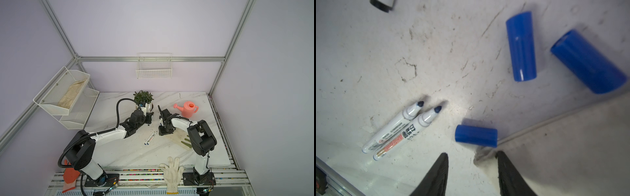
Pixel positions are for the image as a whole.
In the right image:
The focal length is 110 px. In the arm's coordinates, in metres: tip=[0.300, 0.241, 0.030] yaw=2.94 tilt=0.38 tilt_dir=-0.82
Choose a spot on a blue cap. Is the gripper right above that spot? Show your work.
Blue cap: at (475, 135)
Going straight down, the gripper lands at: (473, 147)
Error right in the image ~ 0.005 m
Error up in the image ~ 0.021 m
Image right, in the arm's axes = (cos(yaw), sin(yaw)) = (cos(2.94), sin(2.94)) = (-0.980, 0.200)
Image up, in the arm's axes = (-sin(yaw), cos(yaw)) = (-0.200, -0.980)
Move = error right * image right + error up * image up = 0.005 * (-0.980, 0.200) + 0.021 * (-0.200, -0.980) = (-0.009, -0.020) m
New position = tip + move = (0.300, 0.241) + (-0.009, -0.020) = (0.291, 0.221) m
Distance to move = sqrt((-0.009)**2 + (-0.020)**2) = 0.022 m
Lined up (within 0.02 m)? 0.022 >= 0.02, so no
